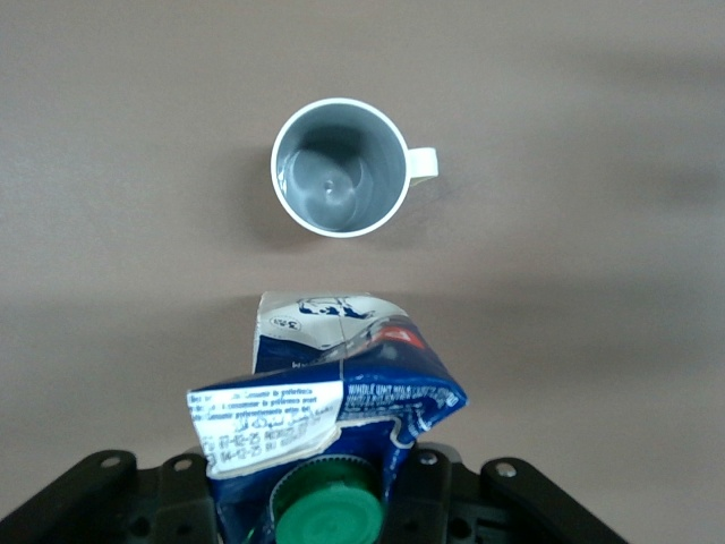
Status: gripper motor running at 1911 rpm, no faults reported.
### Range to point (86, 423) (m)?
0.335 m

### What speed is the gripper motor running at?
1911 rpm

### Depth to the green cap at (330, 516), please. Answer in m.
0.106 m

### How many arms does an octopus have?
Eight

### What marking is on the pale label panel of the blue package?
It has several lines of small dark printed text.

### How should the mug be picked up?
By its handle, keeping it upright

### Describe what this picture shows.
A white mug sits on a plain beige surface, seen from above, while a black gripper holds a crumpled blue and white package with a green cap.

